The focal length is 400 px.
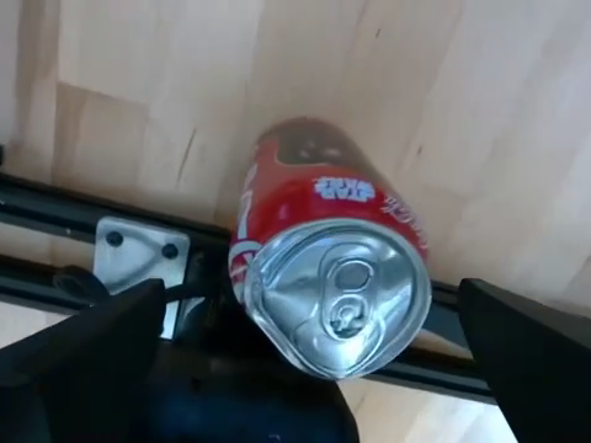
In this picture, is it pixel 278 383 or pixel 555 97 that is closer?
pixel 278 383

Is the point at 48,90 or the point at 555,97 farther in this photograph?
the point at 555,97

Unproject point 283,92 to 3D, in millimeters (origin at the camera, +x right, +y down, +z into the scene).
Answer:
(-6, -66, 206)

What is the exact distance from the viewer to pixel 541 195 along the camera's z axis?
0.240 metres

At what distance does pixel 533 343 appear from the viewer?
0.265 feet

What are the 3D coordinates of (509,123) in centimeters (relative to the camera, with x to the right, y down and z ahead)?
(11.4, -5.3, 22.1)

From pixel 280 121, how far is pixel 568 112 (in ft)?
0.505

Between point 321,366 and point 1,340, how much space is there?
24.9 cm

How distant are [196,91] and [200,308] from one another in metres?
0.111

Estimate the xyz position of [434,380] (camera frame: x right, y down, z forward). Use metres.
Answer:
(0.089, 0.104, 0.262)

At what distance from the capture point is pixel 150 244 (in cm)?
21.1

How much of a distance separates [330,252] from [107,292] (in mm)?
165

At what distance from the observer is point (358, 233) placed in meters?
0.101

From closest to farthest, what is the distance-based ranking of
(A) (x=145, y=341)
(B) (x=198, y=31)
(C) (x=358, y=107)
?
(A) (x=145, y=341) < (B) (x=198, y=31) < (C) (x=358, y=107)

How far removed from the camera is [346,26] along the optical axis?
0.195 m

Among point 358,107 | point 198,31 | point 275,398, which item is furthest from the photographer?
point 358,107

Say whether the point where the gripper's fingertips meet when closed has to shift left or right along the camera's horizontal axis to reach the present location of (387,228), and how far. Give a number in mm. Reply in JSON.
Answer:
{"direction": "right", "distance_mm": 20}

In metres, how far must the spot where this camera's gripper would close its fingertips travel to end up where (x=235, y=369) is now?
0.046

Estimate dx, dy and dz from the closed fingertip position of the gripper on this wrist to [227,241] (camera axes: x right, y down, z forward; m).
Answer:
(-0.042, -0.009, 0.111)

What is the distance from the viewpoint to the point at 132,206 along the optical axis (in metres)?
0.223

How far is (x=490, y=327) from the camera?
3.69 inches

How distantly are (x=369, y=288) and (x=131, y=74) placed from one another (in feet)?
0.542

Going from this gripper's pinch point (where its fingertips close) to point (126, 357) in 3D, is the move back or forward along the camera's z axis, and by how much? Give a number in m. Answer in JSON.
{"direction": "back", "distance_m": 0.027}

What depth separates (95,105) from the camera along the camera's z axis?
0.201 metres

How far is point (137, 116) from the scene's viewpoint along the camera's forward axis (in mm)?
205

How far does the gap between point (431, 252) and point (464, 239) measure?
0.021 m
